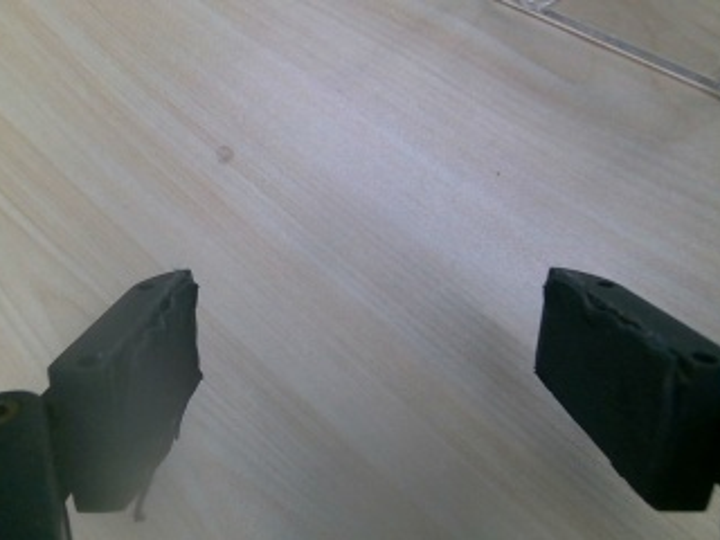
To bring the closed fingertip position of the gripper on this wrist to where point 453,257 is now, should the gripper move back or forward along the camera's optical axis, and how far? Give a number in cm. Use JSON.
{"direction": "forward", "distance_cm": 3.2}

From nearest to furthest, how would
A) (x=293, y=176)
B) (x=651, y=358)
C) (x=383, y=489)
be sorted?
(x=651, y=358), (x=383, y=489), (x=293, y=176)

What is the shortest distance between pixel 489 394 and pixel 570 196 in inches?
2.37

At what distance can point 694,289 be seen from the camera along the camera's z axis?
0.436 ft

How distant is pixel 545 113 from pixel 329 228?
0.072 meters

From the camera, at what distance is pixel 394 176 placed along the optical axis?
152mm

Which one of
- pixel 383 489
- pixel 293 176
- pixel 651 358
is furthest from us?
pixel 293 176

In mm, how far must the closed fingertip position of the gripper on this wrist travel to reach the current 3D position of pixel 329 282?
38

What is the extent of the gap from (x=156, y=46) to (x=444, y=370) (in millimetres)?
153

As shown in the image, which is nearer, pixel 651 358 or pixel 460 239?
pixel 651 358

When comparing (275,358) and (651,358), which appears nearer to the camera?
(651,358)

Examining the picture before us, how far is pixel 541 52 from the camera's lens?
0.151 meters

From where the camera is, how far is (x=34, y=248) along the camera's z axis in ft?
0.559

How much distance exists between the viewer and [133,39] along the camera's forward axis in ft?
0.584

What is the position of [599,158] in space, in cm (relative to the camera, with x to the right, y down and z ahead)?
(6.7, -3.1, 14.2)

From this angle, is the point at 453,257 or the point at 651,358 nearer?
the point at 651,358

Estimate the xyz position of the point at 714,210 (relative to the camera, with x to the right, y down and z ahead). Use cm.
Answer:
(9.3, -1.6, 13.5)

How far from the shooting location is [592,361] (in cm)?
8.5

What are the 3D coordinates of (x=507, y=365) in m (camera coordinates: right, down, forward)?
(0.040, 0.026, 0.137)

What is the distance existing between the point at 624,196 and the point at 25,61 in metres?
0.223

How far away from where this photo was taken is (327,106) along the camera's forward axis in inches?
6.27

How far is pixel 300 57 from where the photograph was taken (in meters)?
0.164

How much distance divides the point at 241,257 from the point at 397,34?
3.47 inches

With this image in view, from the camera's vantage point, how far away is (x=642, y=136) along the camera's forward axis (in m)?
0.142

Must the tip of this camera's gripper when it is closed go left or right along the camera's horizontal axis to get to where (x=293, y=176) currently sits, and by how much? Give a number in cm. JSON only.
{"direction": "left", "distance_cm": 2.2}

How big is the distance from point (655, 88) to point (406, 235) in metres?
0.081

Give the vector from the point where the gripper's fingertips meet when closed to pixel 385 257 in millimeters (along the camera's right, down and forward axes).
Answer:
(7, -10, 35)
